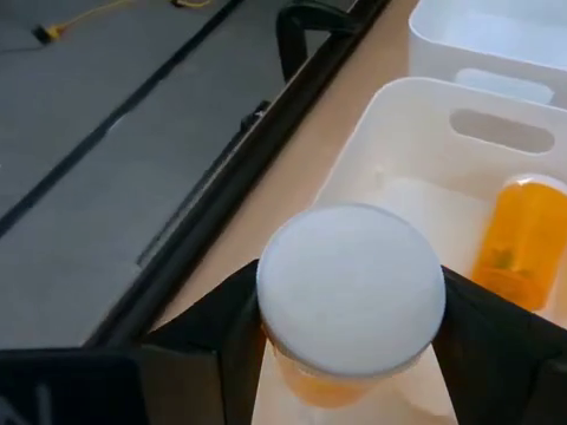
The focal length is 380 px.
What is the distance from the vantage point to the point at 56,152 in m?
1.618

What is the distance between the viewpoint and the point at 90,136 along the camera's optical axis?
1.647m

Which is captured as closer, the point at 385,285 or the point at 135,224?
the point at 385,285

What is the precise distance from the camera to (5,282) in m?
1.293

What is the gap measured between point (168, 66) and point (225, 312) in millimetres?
1974

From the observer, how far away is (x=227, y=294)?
8.4cm

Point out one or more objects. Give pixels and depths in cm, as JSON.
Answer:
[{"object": "capped bottle", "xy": [349, 295], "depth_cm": 8.5}]

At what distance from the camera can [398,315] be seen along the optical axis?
0.082m

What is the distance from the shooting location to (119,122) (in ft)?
5.479

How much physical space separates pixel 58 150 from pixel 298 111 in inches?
63.28

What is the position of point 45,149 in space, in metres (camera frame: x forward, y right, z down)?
(1.642, -0.960, -0.256)

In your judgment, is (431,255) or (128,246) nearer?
(431,255)

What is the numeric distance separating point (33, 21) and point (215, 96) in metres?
1.375

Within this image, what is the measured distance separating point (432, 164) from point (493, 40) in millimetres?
180

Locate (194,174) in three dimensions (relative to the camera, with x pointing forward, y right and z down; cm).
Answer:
(144.0, -32.2, -14.0)

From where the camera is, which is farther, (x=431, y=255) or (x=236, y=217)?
(x=236, y=217)

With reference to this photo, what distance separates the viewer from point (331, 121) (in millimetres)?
316

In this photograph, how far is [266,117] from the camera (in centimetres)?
30.7
